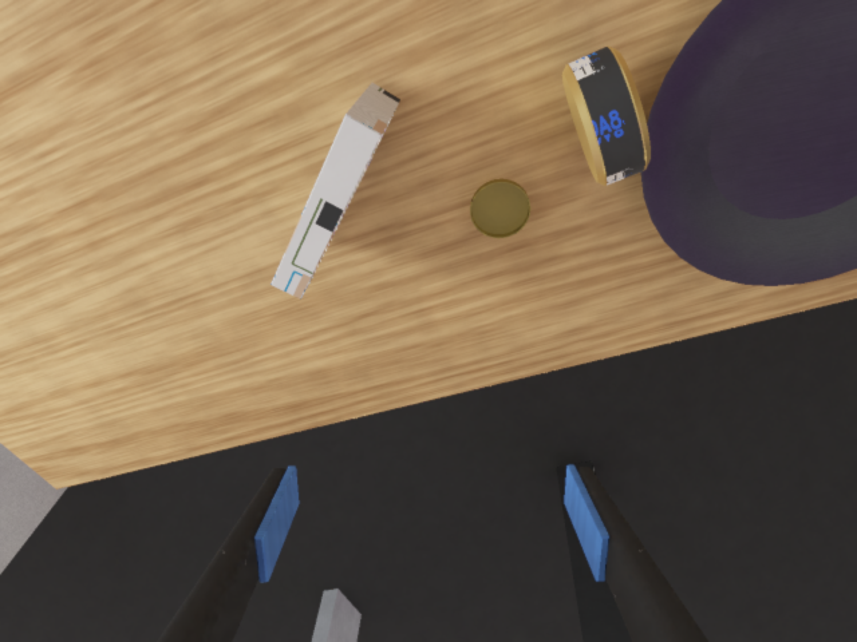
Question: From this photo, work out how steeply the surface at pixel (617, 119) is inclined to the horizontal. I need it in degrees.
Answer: 13 deg

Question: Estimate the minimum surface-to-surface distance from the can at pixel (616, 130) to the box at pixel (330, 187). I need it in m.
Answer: 0.12 m

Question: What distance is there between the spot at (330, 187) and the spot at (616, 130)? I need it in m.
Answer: 0.18 m

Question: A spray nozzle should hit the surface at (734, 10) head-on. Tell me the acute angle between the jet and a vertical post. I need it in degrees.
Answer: 19 deg

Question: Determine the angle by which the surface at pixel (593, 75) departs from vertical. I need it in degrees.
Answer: 33 deg

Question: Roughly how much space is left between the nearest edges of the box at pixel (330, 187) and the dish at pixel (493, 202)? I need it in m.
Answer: 0.09 m

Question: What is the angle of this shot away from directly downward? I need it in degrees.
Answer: 35 deg

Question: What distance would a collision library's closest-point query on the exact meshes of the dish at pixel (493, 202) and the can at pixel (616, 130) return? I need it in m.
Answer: 0.05 m

